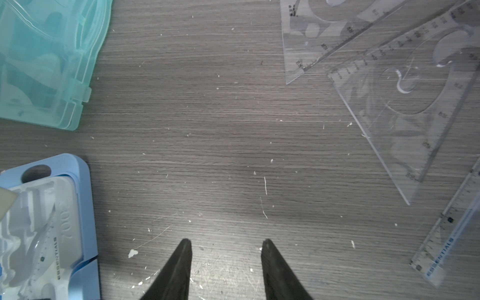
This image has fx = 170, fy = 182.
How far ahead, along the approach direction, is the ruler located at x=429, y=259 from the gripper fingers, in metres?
0.030
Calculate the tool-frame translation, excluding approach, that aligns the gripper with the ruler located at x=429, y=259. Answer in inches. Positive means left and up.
(-6.7, -2.2)
